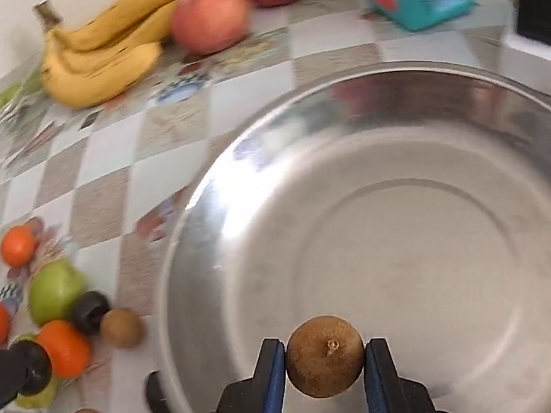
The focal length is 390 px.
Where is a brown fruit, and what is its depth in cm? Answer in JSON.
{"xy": [323, 348], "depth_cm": 11.2}
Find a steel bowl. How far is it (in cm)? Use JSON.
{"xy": [424, 203], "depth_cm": 19.8}
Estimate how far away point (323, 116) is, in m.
0.21
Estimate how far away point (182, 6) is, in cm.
27.5
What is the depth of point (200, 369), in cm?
16.7
